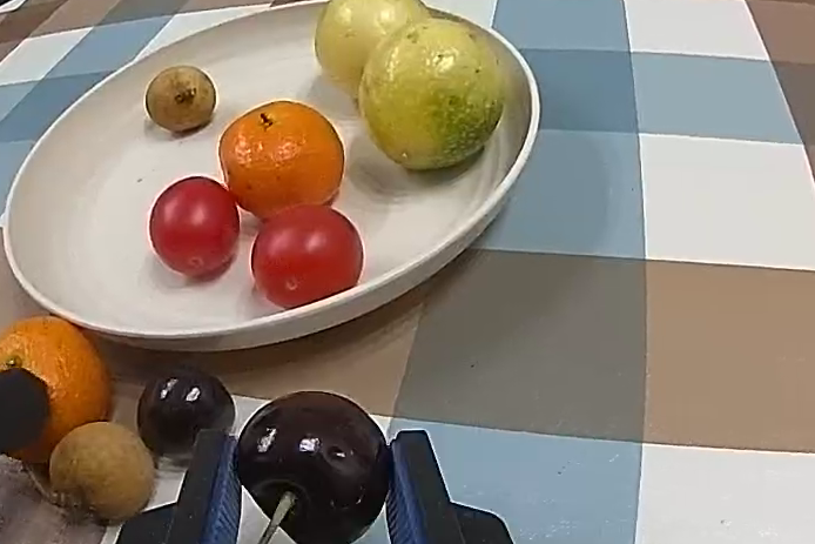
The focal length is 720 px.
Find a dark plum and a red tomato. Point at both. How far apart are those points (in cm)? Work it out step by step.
Dark plum: at (318, 449), depth: about 12.2 cm
Red tomato: at (305, 257), depth: about 21.5 cm
Difference across the image: about 3.5 cm
Depth difference = 21.5 - 12.2 = 9.3 cm
Distance = sqrt(difference across the image^2 + depth difference^2) = sqrt(3.5^2 + 9.3^2) = 9.9 cm
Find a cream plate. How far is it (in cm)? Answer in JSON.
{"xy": [83, 194], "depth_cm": 31.1}
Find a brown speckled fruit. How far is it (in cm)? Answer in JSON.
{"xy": [102, 464], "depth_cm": 18.5}
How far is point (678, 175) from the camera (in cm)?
24.4
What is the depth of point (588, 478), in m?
0.174
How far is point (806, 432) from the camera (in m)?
0.162
